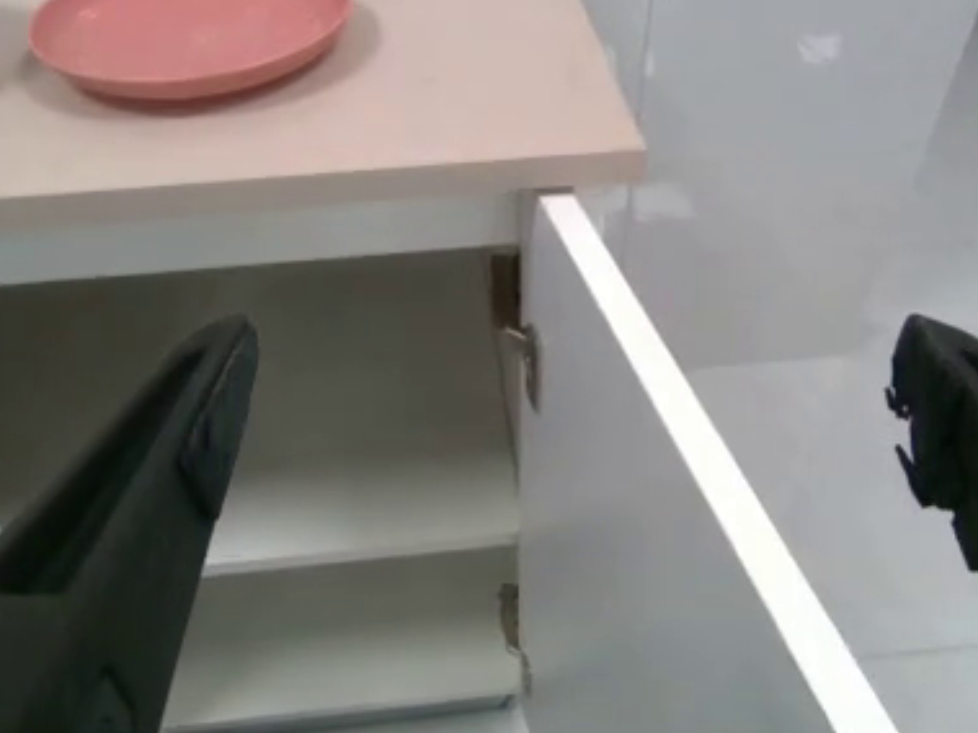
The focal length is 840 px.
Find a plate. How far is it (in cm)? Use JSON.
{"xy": [189, 19], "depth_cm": 47.2}
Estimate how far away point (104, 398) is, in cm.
74.4
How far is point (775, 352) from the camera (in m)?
1.40
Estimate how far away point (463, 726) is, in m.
0.95
